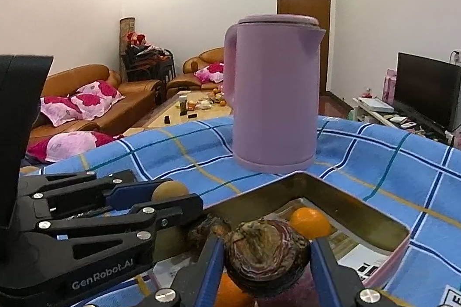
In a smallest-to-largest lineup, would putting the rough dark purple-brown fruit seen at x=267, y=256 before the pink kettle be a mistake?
No.
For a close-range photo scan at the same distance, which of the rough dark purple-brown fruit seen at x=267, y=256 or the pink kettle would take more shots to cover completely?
The pink kettle.
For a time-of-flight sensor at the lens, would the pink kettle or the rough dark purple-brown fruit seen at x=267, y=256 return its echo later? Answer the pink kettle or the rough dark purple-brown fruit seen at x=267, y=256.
The pink kettle.
